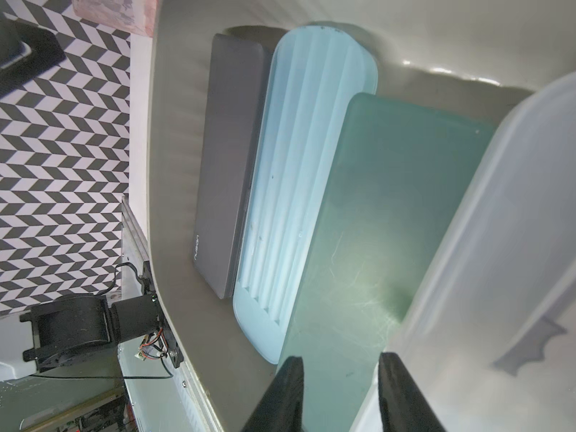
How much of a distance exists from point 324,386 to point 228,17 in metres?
0.240

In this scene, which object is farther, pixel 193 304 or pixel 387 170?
pixel 193 304

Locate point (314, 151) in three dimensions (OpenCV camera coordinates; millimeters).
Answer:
(17, -36, 145)

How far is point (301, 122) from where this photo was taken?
15.0 centimetres

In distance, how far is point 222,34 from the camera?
189 mm

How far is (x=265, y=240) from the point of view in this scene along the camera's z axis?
18.6cm

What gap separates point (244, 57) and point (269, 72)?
0.022m

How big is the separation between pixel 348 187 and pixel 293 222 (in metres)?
0.053

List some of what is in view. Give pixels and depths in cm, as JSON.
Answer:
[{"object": "dark green pencil case", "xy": [374, 209], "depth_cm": 11.3}]

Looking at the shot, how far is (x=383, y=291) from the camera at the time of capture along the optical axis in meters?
0.112

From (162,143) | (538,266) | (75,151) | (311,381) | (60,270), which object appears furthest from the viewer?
(60,270)

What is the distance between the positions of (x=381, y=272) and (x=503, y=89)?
0.088 metres

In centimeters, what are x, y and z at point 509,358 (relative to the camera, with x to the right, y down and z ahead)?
(9.2, 5.5, 8.9)

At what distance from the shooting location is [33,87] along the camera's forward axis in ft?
1.593

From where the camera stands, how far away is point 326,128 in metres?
0.137

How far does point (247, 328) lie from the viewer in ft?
0.711

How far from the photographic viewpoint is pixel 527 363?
86mm

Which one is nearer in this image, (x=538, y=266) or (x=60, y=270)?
(x=538, y=266)
